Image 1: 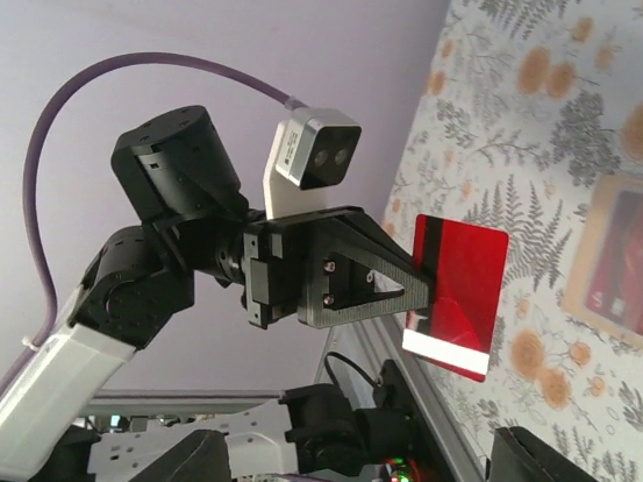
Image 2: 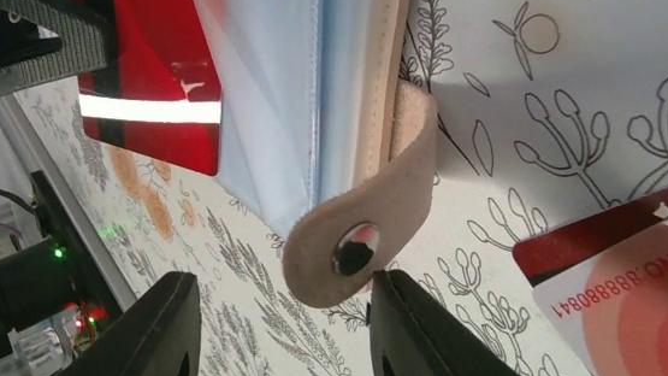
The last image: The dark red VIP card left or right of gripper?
left

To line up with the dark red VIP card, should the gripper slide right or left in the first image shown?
right

